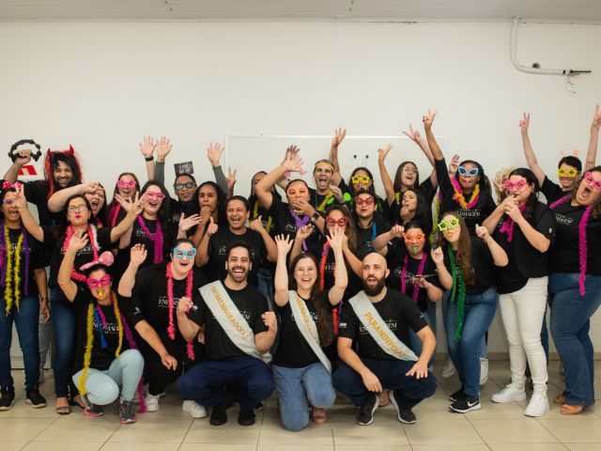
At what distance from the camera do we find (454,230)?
3736mm

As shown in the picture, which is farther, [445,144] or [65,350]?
[445,144]

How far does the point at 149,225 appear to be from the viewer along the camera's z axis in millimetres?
3940

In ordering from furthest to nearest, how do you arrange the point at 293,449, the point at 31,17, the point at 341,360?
the point at 31,17, the point at 341,360, the point at 293,449

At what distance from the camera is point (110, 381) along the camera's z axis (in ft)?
11.6

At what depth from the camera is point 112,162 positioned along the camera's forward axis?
196 inches

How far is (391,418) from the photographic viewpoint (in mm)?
3615

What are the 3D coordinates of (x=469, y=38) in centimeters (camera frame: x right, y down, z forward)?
(147, -164, 505)

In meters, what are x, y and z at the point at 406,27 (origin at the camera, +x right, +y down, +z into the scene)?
(0.92, -1.73, 5.04)

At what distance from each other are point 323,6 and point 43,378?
3680mm

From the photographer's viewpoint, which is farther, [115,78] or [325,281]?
[115,78]

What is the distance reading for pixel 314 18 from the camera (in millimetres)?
4979

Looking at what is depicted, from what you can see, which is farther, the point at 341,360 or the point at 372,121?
the point at 372,121

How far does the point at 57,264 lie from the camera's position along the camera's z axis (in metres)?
3.66

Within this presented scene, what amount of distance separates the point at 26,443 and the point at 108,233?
1.31 metres

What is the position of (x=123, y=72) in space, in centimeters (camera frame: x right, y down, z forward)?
(-154, -133, 497)

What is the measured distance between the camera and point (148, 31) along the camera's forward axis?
4971 millimetres

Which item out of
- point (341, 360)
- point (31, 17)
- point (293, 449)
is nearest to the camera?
point (293, 449)

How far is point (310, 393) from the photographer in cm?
347

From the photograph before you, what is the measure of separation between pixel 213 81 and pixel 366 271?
2.41 meters

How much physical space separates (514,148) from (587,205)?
4.82 ft

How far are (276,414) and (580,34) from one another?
414 cm

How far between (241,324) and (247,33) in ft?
8.90
